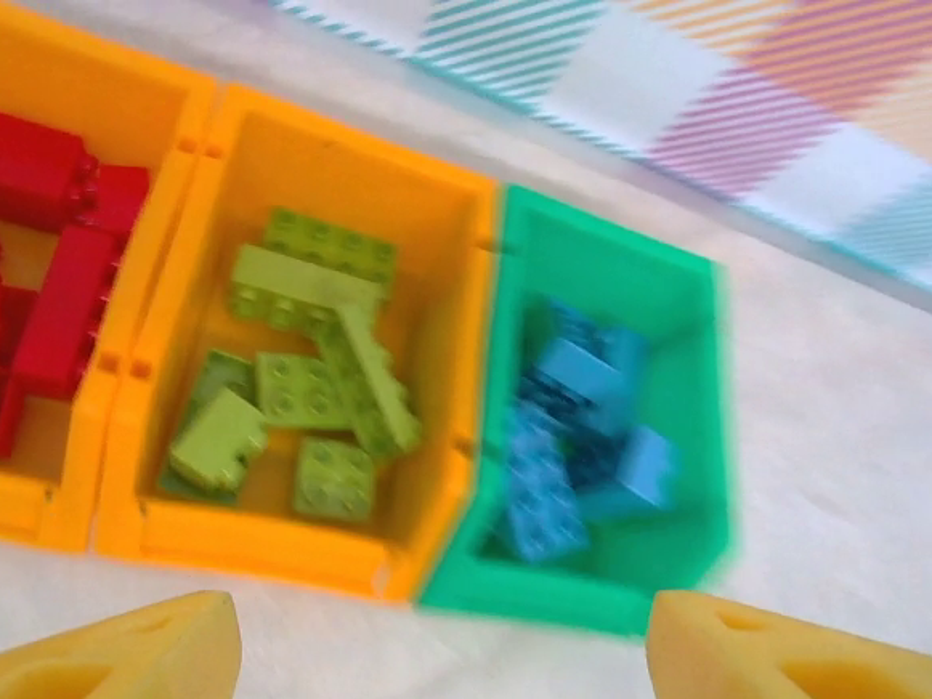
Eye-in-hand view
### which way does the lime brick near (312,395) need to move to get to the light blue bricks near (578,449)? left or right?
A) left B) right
B)

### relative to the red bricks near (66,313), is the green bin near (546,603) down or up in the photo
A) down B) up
A)

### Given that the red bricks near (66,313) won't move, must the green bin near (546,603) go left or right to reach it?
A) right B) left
B)

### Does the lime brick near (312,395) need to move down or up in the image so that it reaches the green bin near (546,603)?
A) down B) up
A)

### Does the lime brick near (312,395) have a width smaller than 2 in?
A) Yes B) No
A)

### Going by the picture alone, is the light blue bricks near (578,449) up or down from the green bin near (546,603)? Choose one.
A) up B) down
A)

